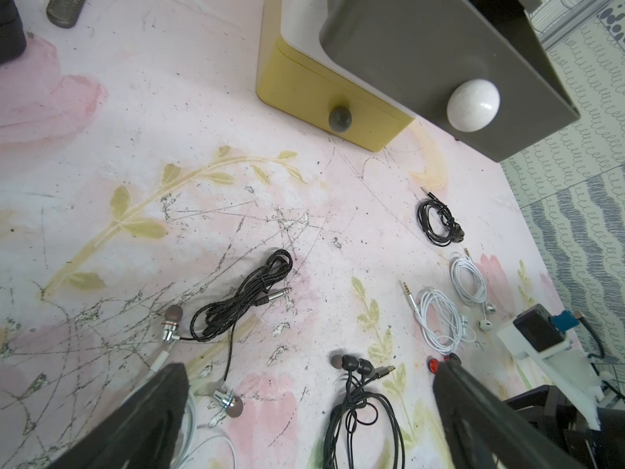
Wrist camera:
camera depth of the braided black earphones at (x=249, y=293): 21.3 centimeters
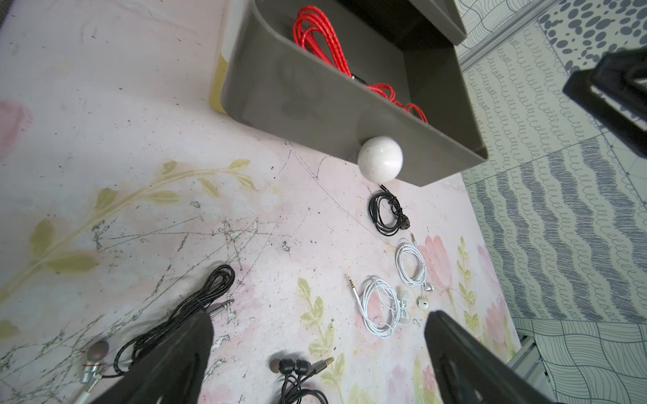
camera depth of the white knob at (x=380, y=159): 14.2 centimeters
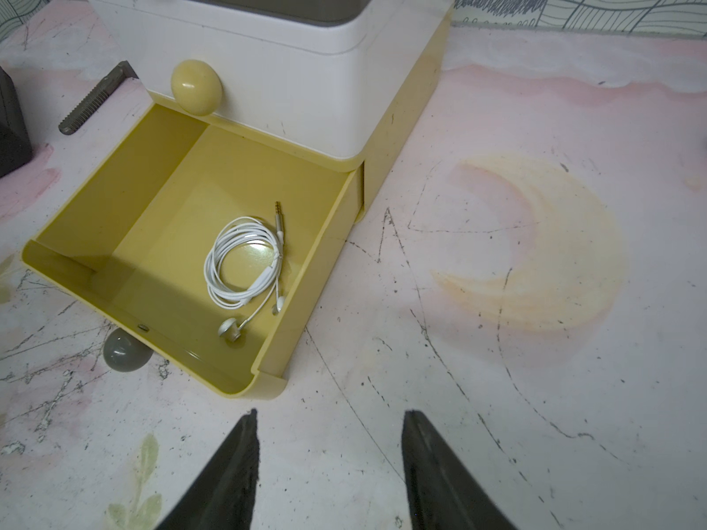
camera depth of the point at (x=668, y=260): 23.3 centimeters
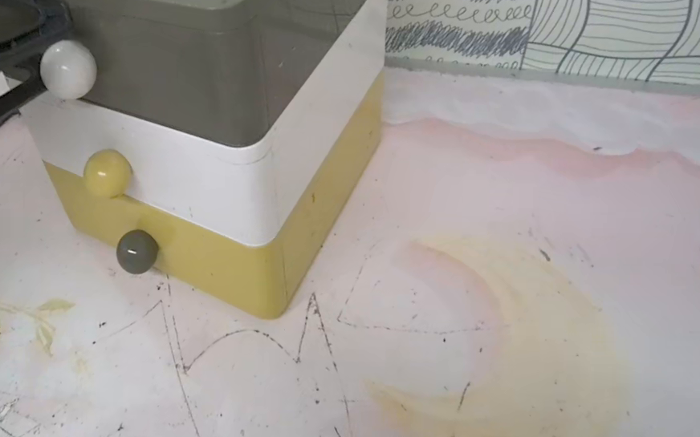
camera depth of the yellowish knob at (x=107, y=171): 30.0 centimeters
